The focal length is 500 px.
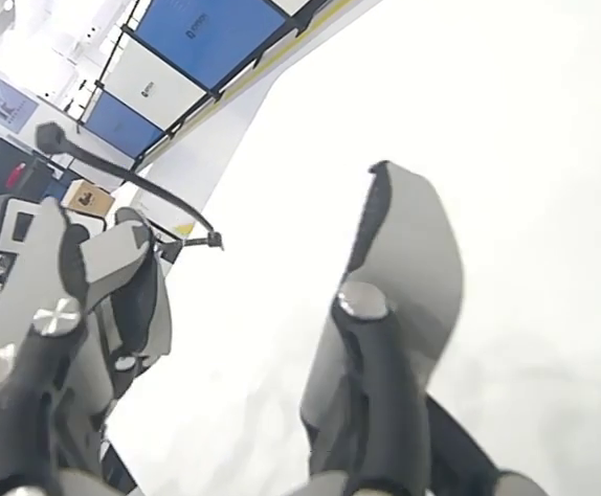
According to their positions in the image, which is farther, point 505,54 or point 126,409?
point 126,409

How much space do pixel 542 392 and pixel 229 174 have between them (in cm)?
53.1

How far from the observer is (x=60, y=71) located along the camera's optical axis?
5.525 m

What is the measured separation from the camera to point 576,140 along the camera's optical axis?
0.851 ft

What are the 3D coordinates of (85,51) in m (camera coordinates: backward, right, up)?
(-5.404, -2.696, 2.530)

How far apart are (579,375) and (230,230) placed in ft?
1.338

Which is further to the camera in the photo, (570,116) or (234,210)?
(234,210)

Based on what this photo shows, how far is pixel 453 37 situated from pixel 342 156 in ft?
0.423

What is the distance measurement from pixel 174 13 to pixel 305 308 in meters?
3.612

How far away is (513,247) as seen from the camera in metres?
0.254

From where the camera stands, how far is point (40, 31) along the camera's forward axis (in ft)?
17.806

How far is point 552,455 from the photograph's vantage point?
0.635 feet

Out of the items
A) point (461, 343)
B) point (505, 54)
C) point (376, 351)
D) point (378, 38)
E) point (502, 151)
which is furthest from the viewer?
point (378, 38)

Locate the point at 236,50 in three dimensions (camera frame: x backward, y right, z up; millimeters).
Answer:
(-3508, -486, 1557)

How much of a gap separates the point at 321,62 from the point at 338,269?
0.368 meters

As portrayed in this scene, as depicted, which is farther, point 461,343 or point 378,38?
point 378,38

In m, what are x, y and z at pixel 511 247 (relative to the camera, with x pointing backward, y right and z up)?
(-0.255, 0.101, 0.003)

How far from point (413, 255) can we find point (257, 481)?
251mm

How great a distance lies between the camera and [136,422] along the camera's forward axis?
19.04 inches

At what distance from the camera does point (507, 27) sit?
0.348 m

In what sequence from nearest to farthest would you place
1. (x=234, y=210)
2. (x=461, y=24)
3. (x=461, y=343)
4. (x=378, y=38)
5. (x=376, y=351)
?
1. (x=376, y=351)
2. (x=461, y=343)
3. (x=461, y=24)
4. (x=378, y=38)
5. (x=234, y=210)

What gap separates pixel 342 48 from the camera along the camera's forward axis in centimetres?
57.6

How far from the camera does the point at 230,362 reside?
40.2 centimetres
